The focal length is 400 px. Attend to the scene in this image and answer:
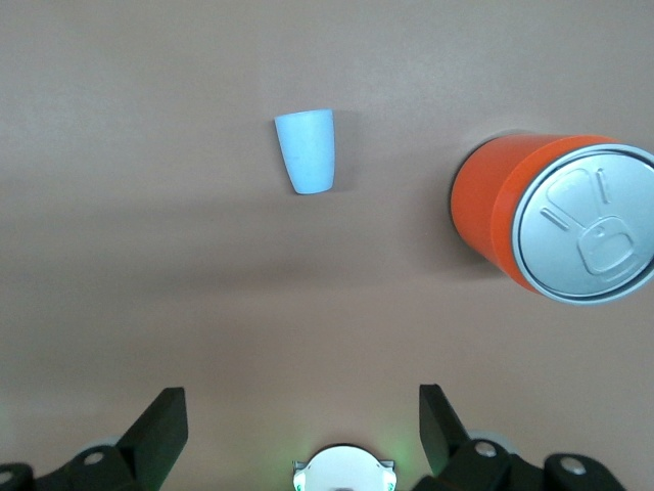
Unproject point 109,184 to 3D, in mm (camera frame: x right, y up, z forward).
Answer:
(-336, 95, 600)

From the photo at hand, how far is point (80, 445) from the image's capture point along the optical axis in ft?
2.44

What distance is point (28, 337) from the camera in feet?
2.23

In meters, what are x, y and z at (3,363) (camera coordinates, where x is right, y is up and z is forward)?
(-0.579, -0.207, 0.696)

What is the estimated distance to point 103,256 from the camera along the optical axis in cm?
63.3

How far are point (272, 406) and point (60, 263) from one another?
0.43m

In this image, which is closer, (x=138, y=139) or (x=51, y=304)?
(x=138, y=139)

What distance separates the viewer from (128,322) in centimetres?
66.5

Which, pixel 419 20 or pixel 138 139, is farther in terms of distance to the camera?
pixel 138 139

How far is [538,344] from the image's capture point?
0.65m

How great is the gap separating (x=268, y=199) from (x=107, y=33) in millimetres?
315

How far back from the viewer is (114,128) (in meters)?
0.58

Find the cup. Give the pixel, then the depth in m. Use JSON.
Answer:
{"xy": [552, 220], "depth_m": 0.389}

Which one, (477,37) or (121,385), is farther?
(121,385)

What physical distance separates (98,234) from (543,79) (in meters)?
0.70

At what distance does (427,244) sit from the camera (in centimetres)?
60.9

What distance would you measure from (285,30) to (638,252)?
496mm

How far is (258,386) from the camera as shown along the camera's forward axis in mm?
691
